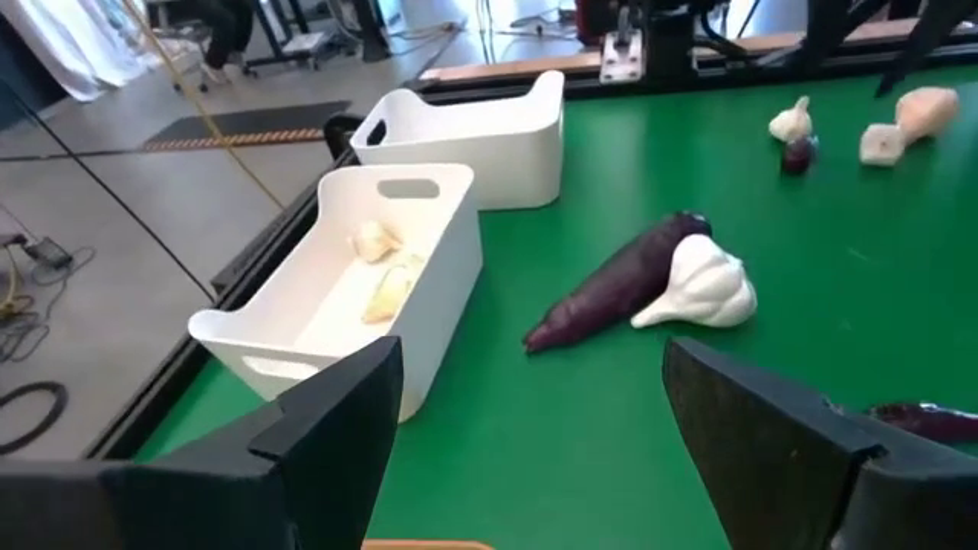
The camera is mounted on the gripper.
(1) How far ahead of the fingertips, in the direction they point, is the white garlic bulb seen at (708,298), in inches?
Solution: It's 7.3 inches.
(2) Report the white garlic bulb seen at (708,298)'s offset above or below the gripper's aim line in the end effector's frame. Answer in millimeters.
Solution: The TCP, moving up or down in the end effector's frame to center on the white garlic bulb seen at (708,298), needs to go 59 millimeters down.
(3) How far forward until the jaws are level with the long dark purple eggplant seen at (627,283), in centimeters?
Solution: The long dark purple eggplant seen at (627,283) is 22.2 centimeters ahead.
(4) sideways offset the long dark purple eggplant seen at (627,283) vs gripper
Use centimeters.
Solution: Something like 8.1 centimeters right.
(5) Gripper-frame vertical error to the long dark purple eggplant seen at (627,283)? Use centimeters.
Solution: For the arm to point straight at the long dark purple eggplant seen at (627,283), its up/down shift in the gripper frame is 6.2 centimeters down.
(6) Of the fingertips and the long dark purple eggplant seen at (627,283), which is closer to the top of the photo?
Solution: The long dark purple eggplant seen at (627,283) is closer to the top edge than the fingertips.
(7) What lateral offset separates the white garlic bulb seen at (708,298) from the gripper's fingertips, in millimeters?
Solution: Should be 121 millimeters right.
